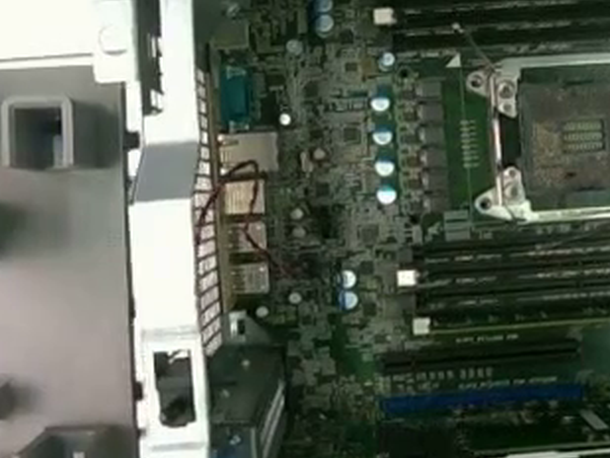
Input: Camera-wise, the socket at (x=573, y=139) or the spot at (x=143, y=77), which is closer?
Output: The spot at (x=143, y=77)
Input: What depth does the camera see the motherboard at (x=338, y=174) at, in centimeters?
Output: 35.8 cm
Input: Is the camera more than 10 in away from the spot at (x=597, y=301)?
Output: Yes
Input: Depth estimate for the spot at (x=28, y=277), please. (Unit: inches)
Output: 15.0 in
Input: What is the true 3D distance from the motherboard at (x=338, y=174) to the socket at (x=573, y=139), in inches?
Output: 4.3 in
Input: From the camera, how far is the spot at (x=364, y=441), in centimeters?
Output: 35.9 cm
